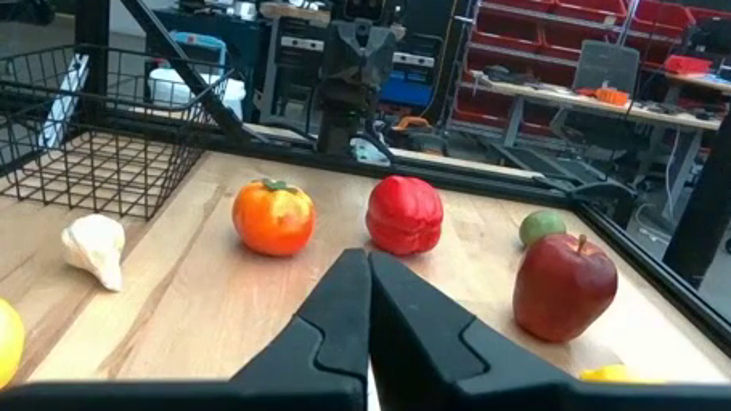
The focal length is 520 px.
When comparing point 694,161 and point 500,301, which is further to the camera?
point 694,161

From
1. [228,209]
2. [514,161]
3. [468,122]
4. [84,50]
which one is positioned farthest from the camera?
[468,122]

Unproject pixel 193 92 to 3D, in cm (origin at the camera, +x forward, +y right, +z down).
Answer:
(71.6, -24.5, -16.1)

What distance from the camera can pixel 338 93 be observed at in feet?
2.356

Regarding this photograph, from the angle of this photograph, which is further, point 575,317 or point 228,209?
point 228,209

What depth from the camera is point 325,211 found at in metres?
0.617

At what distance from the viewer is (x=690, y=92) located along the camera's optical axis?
12.430 ft

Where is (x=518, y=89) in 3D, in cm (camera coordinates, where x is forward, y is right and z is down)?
(317.1, 90.5, -70.1)

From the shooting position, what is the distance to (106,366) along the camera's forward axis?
0.316m

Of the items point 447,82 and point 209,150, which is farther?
point 447,82

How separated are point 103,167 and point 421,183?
37.6cm

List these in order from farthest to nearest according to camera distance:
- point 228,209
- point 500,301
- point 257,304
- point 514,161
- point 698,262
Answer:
point 514,161
point 698,262
point 228,209
point 500,301
point 257,304

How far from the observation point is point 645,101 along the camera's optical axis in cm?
356.5

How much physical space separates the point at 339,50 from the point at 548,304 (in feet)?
1.041

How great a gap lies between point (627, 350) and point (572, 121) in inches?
134.22

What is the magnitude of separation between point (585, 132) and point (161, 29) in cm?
338.7

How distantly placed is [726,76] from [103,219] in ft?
14.706

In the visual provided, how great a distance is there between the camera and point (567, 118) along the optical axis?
11.814 feet

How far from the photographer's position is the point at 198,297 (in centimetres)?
40.4

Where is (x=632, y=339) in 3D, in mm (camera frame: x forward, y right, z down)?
(488, 236, 119)

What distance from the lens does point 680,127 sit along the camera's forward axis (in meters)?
3.177

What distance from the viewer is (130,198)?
0.541 meters

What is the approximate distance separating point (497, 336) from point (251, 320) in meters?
0.345
